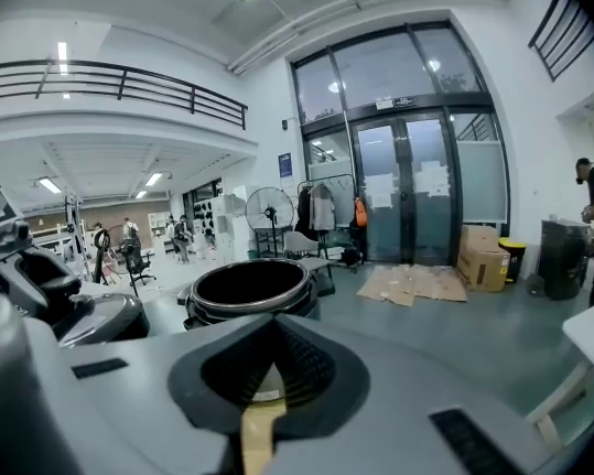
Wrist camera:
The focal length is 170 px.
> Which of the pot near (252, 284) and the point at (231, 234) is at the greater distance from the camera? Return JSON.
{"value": "point at (231, 234)"}
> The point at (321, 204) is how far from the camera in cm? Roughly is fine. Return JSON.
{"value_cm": 272}
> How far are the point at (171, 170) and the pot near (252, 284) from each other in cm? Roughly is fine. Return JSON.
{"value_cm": 498}
